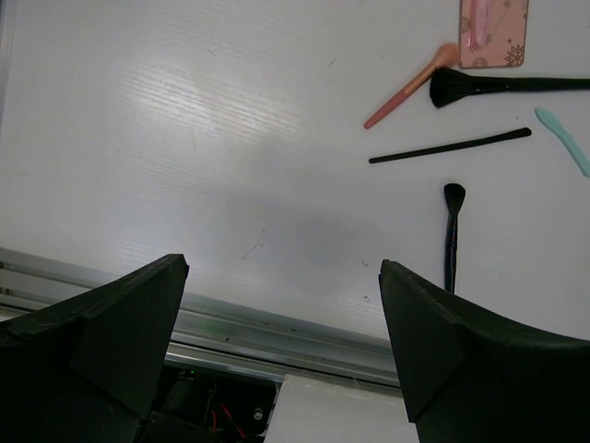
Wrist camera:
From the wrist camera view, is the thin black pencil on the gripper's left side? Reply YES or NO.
NO.
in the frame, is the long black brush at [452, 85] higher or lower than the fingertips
Higher.
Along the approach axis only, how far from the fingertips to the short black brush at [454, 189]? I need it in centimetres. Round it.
20 cm.
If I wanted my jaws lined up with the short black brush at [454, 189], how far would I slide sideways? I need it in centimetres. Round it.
Right 18 cm.
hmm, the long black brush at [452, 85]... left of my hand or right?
Right.
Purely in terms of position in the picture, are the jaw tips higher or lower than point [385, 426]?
Higher.
